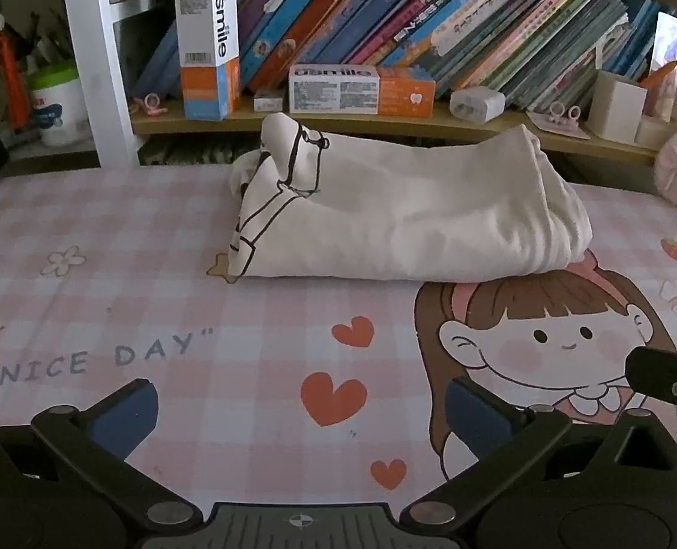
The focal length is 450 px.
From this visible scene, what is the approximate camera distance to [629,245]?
0.350 meters

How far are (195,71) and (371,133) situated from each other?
18.3cm

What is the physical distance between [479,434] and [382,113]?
381mm

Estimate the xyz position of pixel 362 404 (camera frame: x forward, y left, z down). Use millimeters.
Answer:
(225, -13, 67)

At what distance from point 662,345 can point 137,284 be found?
375 mm

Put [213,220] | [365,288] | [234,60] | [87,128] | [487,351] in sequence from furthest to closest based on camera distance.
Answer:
[87,128]
[234,60]
[213,220]
[365,288]
[487,351]

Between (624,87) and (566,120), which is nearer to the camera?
(624,87)

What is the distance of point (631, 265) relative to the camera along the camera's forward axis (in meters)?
0.327

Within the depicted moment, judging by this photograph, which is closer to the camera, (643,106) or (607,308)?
(607,308)

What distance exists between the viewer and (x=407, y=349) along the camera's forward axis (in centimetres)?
25.6

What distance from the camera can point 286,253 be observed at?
0.269 metres

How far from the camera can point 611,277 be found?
313 mm

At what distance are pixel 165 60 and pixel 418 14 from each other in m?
0.283

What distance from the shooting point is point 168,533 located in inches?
2.08

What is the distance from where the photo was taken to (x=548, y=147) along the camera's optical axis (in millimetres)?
432

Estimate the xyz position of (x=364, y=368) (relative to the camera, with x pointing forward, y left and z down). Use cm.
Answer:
(24.3, -1.5, 5.2)

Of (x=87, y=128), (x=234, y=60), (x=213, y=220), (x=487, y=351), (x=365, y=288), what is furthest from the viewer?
(x=87, y=128)

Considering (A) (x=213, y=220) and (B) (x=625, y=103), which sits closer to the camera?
(A) (x=213, y=220)

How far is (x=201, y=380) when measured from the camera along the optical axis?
232 millimetres

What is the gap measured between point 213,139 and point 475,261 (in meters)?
0.374

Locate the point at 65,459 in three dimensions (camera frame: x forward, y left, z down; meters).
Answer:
(0.066, 0.049, 0.034)

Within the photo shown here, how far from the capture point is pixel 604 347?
0.257 metres

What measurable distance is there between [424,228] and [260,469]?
0.168 metres
